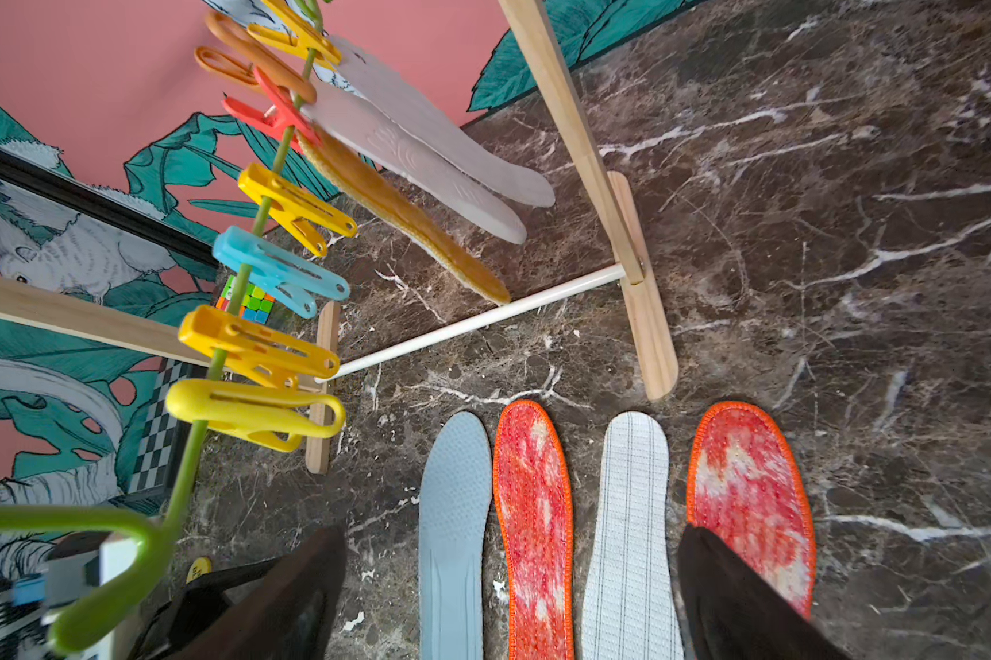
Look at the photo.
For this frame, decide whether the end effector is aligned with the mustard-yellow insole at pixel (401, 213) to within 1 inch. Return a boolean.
false
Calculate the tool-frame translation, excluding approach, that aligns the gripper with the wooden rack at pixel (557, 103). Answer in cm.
2.2 right; 9.4 up
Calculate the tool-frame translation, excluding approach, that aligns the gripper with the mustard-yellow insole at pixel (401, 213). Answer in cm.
7.7 left; 3.2 up
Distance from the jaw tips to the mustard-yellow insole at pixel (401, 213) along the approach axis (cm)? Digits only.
21.4
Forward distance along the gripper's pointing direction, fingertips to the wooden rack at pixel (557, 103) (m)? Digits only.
0.147
